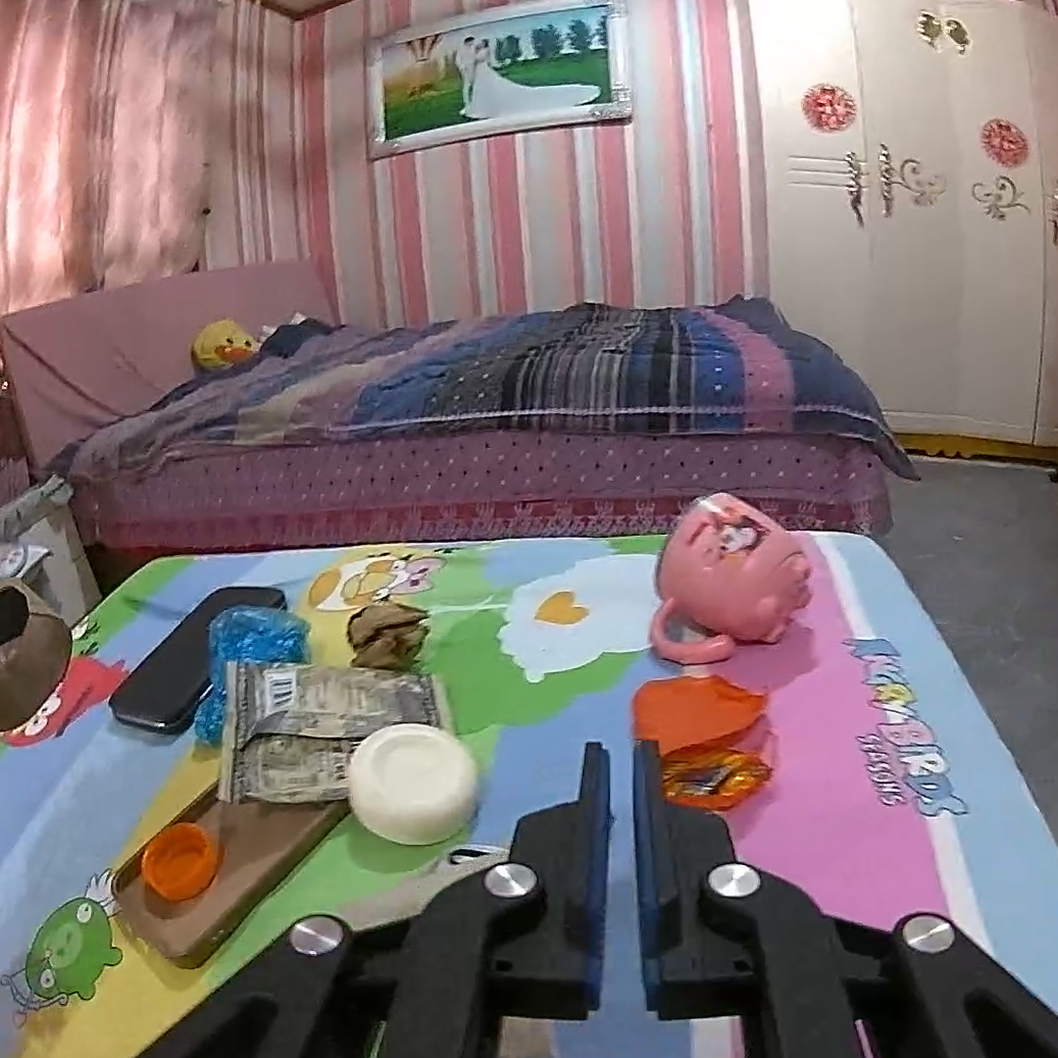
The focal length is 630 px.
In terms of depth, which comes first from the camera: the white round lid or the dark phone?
white round lid
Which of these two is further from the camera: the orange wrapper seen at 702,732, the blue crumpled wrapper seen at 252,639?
blue crumpled wrapper
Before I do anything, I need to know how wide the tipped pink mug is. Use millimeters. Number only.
87
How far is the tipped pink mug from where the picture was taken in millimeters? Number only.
344
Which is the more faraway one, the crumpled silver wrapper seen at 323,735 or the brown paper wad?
brown paper wad
